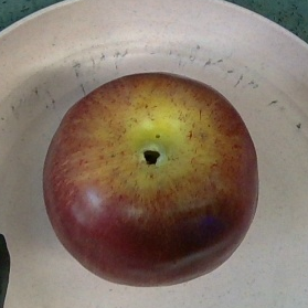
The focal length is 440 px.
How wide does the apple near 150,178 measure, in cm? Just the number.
7.1
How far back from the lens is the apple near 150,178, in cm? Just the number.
12.9
